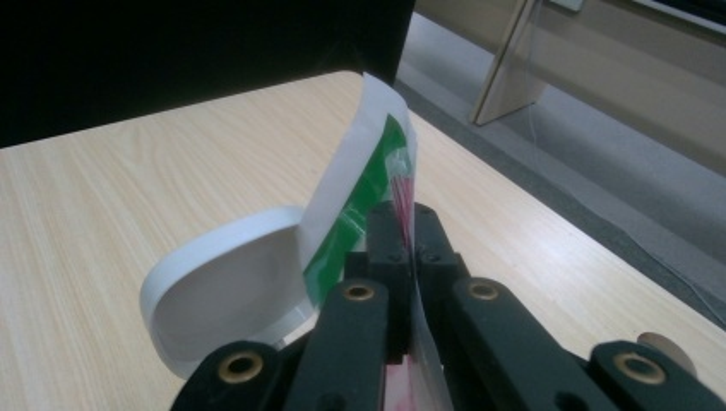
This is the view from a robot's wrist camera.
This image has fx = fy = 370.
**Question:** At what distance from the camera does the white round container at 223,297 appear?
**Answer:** The distance from the camera to the white round container at 223,297 is 137 millimetres.

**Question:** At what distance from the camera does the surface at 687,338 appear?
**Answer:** The distance from the camera to the surface at 687,338 is 346 millimetres.

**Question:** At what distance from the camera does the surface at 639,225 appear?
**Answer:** The distance from the camera to the surface at 639,225 is 1556 millimetres.

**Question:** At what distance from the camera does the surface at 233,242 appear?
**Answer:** The distance from the camera to the surface at 233,242 is 122 millimetres.

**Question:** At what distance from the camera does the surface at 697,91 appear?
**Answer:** The distance from the camera to the surface at 697,91 is 1234 millimetres.

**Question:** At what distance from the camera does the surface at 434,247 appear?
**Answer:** The distance from the camera to the surface at 434,247 is 86 millimetres.

